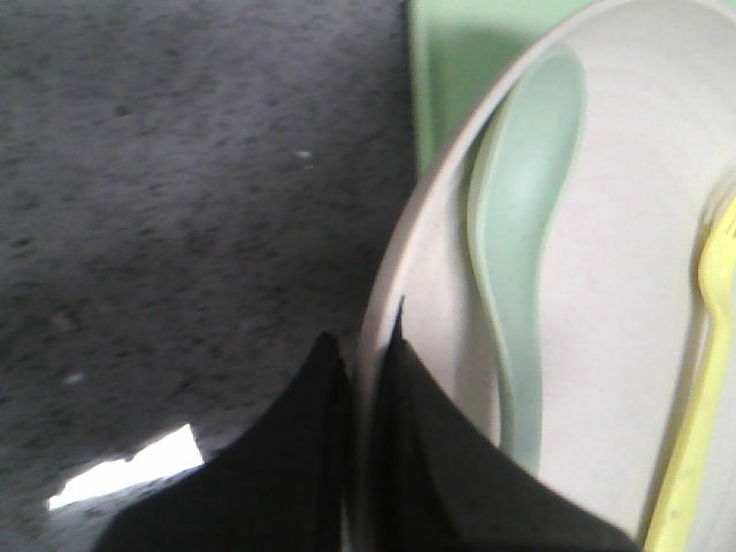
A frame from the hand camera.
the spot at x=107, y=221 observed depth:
0.17 meters
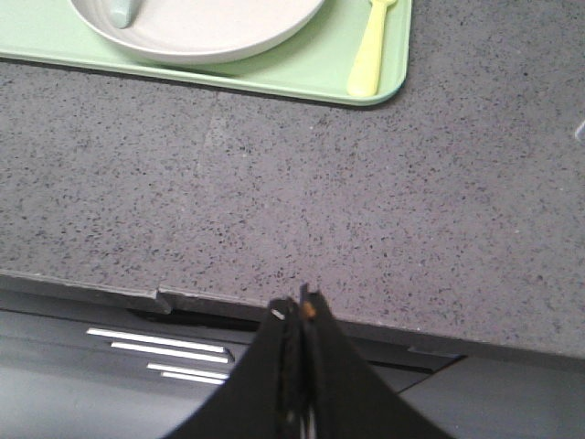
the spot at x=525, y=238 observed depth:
0.29 meters
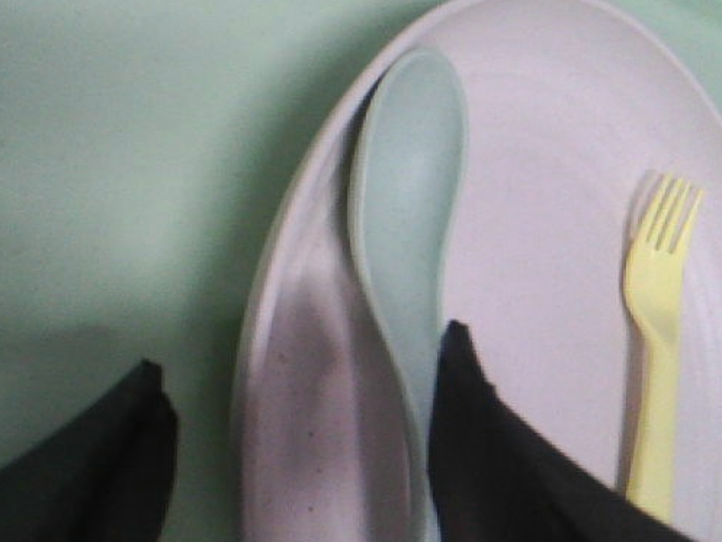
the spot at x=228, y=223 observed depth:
0.15 meters
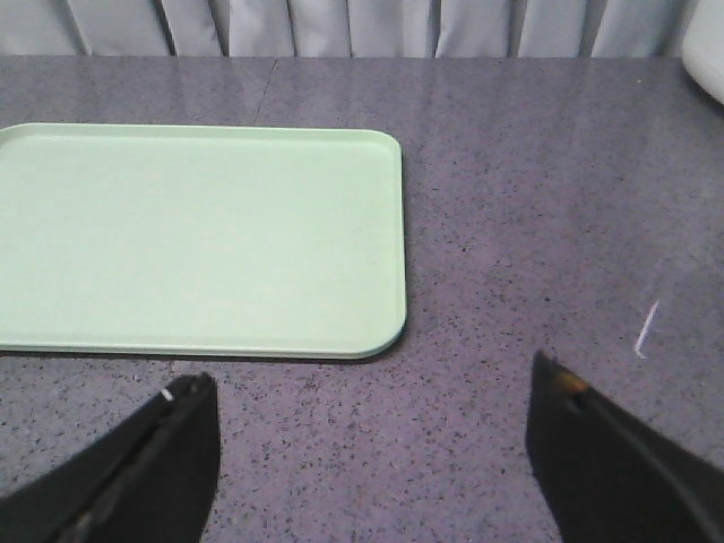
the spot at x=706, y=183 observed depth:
0.47 meters
